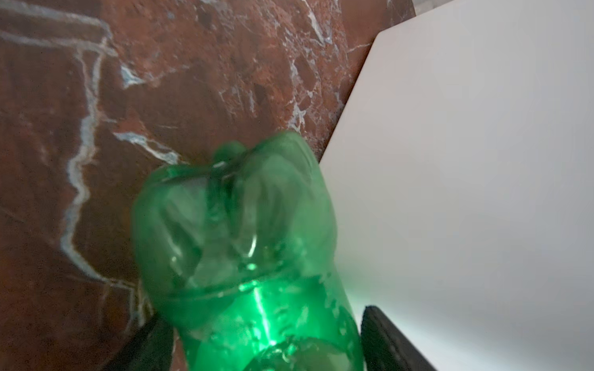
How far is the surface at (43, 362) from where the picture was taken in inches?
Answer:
It's 2.9 in away.
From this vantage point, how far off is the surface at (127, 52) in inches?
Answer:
It's about 3.3 in away.
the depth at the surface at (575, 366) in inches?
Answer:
Looks like 2.9 in.
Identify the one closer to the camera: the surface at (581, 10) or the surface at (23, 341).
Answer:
The nearer one is the surface at (23, 341).
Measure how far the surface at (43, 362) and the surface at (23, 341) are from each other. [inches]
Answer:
~0.3 in
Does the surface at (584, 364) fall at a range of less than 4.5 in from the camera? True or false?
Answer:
true
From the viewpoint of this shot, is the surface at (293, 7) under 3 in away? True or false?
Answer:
false
